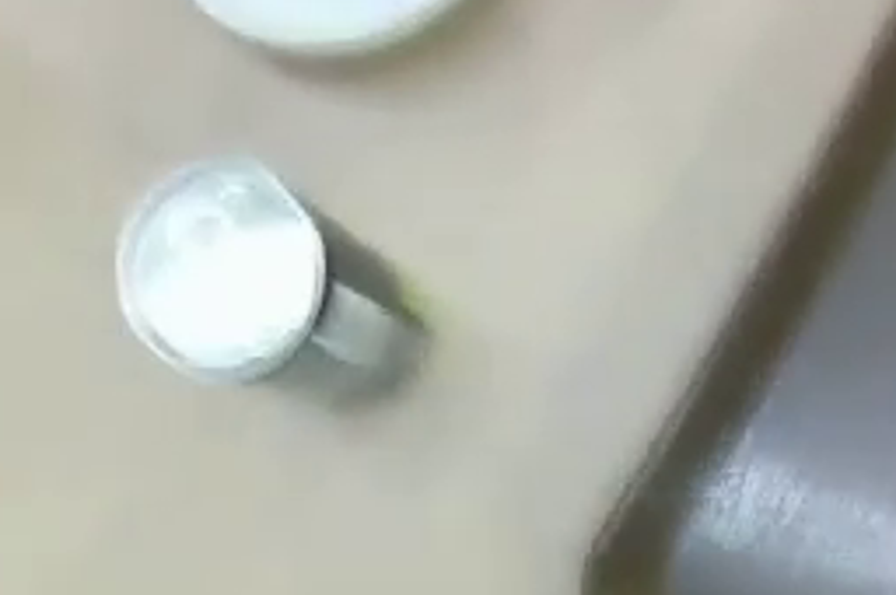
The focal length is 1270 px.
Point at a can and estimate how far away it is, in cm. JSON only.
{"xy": [243, 285], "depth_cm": 30.2}
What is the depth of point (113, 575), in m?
0.439
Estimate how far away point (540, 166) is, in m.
0.391
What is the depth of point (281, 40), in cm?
41.2
